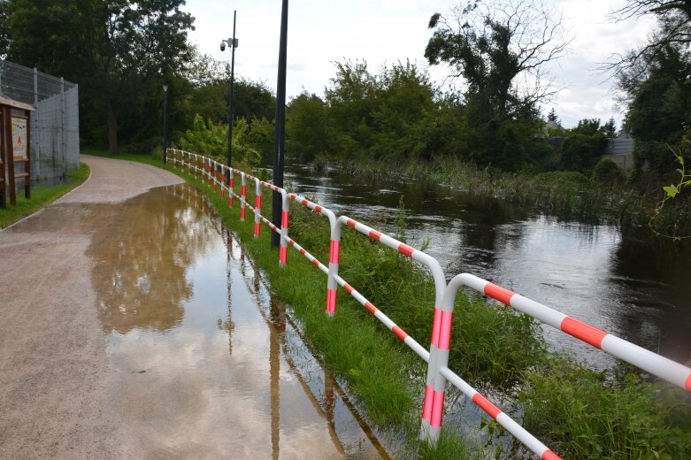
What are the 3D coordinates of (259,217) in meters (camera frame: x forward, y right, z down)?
(10.55, -1.52, -0.23)

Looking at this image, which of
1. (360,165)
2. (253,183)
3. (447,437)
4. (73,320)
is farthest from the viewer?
(360,165)

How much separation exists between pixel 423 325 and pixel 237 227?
21.9 feet

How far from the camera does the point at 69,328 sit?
5.57 meters

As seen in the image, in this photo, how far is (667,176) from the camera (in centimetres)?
2558

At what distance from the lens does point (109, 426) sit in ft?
12.2

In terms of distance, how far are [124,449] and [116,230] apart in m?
8.56

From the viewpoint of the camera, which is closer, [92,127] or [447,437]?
[447,437]

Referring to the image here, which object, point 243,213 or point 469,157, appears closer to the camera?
point 243,213

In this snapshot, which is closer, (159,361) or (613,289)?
(159,361)

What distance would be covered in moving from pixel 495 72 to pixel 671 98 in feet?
61.8

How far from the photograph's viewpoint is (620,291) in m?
10.9

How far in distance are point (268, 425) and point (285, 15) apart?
677 cm

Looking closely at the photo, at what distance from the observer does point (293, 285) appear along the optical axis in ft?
23.3

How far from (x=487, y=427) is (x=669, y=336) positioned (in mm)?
5188

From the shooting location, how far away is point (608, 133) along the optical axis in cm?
6456

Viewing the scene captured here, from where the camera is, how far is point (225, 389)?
436cm

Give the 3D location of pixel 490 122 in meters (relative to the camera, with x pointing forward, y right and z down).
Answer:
(44.16, 10.78, -7.98)

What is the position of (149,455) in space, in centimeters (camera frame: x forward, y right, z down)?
(340, -112, 129)

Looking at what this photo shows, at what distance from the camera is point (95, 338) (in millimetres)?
5340

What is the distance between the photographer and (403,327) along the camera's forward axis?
6.20 meters

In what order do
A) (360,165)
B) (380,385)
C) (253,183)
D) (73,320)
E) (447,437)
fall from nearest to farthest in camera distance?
(447,437)
(380,385)
(73,320)
(253,183)
(360,165)

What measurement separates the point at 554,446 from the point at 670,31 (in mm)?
23231
